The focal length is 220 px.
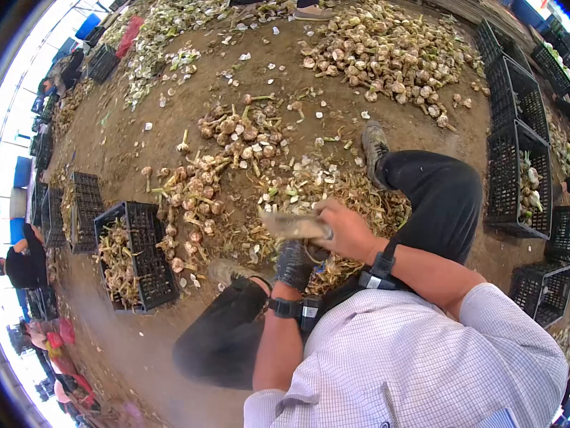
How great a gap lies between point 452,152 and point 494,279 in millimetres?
561

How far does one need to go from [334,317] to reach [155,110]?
3.842 feet

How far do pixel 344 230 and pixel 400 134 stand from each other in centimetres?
59.2

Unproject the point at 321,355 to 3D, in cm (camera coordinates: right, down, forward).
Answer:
(5.1, 20.6, 26.8)

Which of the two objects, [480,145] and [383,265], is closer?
[383,265]

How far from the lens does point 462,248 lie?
30.6cm

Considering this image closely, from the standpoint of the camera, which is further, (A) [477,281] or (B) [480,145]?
(B) [480,145]

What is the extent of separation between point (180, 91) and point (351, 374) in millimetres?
1205

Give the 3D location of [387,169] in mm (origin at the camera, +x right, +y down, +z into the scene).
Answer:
(300, -135, 588)

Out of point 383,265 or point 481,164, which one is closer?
point 383,265

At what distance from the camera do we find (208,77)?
0.846m

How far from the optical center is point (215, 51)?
2.768 feet

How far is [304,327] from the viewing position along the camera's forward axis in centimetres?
37.9

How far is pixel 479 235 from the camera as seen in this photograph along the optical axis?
1.927ft

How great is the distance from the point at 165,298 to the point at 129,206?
395mm

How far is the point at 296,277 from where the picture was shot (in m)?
0.408

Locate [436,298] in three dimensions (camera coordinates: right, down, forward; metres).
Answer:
(0.265, 0.148, 0.296)

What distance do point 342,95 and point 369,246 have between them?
26.43 inches

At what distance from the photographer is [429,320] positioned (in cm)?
23.5

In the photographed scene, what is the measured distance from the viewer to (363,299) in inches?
14.11

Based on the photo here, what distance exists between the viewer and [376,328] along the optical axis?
10.59 inches
